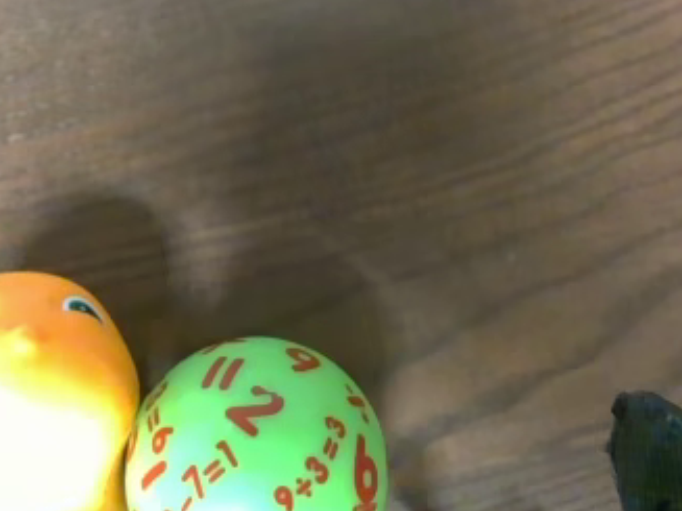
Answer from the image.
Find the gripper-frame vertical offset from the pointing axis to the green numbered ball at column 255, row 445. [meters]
Down 0.040 meters
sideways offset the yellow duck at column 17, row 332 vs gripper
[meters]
Left 0.063 meters
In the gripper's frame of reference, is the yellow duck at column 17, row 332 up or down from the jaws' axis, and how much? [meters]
Down 0.024 meters
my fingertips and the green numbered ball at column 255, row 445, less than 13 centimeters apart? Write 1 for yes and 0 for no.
1
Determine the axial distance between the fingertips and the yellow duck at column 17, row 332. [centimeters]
Approx. 5.6 centimeters
